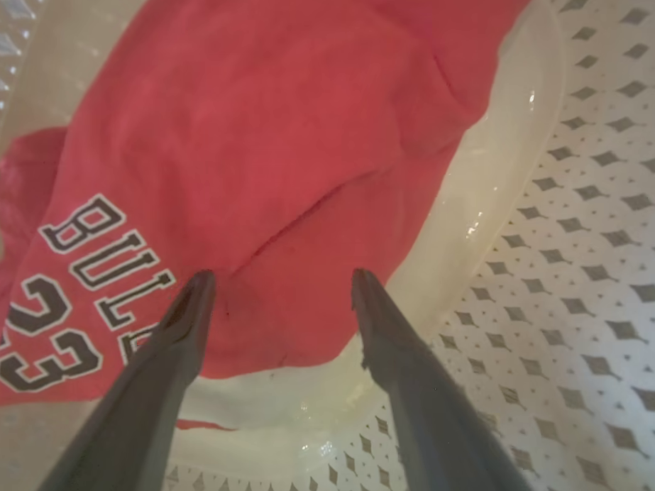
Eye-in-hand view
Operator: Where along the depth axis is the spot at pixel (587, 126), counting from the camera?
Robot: Depth: 5.0in.
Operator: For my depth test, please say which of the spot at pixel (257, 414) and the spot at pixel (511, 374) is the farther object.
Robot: The more distant is the spot at pixel (257, 414).
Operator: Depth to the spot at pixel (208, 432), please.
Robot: Around 6.6in.
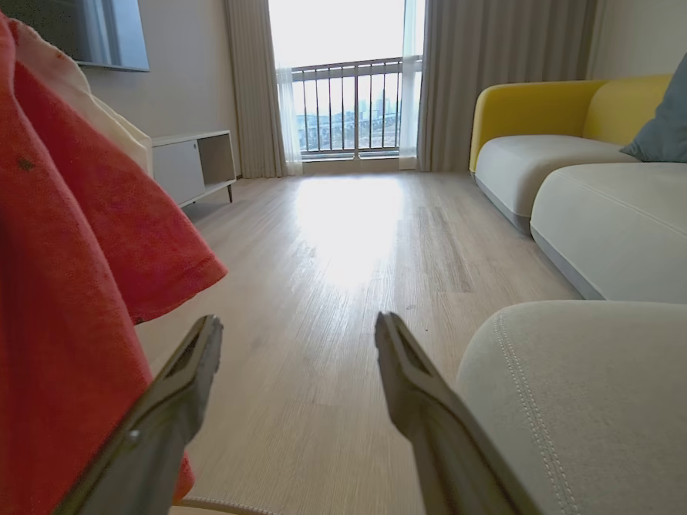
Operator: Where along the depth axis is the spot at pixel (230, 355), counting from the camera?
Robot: Depth: 39.3in.
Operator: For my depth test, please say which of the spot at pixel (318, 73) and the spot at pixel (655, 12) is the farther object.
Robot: The more distant is the spot at pixel (318, 73).
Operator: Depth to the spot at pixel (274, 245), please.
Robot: Around 71.2in.
